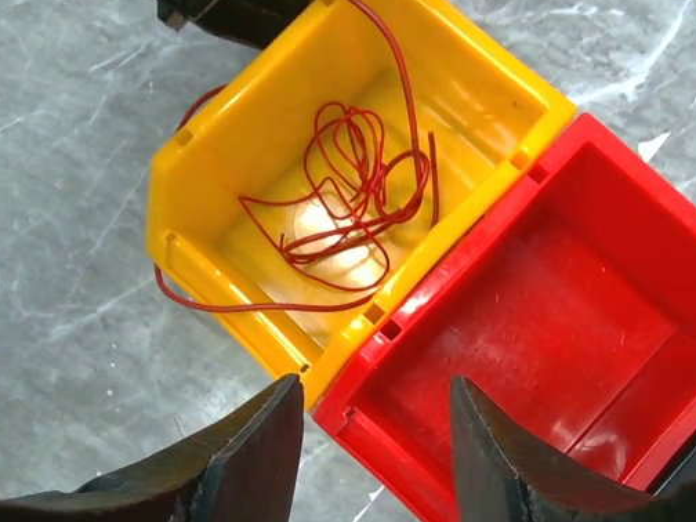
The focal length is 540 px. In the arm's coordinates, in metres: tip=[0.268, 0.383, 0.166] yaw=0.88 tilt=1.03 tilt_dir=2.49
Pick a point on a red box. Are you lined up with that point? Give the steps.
Red box: pixel (564, 325)
Where the gripper would land, going straight down: (405, 397)
Gap right in the image ~ 0.086 m
Gap up in the image ~ 0.039 m
Image right, in the arm's axes = (cos(yaw), sin(yaw)) = (cos(0.88), sin(0.88)) = (0.637, 0.771)
Image up, in the arm's axes = (-sin(yaw), cos(yaw)) = (-0.771, 0.637)
Move = gap right * image right + gap up * image up = 0.086 * (0.637, 0.771) + 0.039 * (-0.771, 0.637) = (0.025, 0.091) m
New position = tip + move = (0.268, 0.383) + (0.025, 0.091) = (0.293, 0.474) m
Length of the move = sqrt(0.025**2 + 0.091**2) = 0.094 m
Lined up (within 0.02 m)? 0.094 >= 0.02, so no
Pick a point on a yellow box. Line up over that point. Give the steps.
Yellow box: pixel (218, 159)
Where the gripper would land, going straight down: (405, 397)
Gap right in the image ~ -0.083 m
Gap up in the image ~ 0.109 m
Image right, in the arm's axes = (cos(yaw), sin(yaw)) = (cos(0.88), sin(0.88)) = (0.637, 0.771)
Image up, in the arm's axes = (-sin(yaw), cos(yaw)) = (-0.771, 0.637)
Move = gap right * image right + gap up * image up = -0.083 * (0.637, 0.771) + 0.109 * (-0.771, 0.637) = (-0.137, 0.005) m
New position = tip + move = (0.268, 0.383) + (-0.137, 0.005) = (0.131, 0.388) m
Length of the move = sqrt((-0.137)**2 + 0.005**2) = 0.137 m
Already lined up (within 0.02 m)? 0.137 >= 0.02, so no
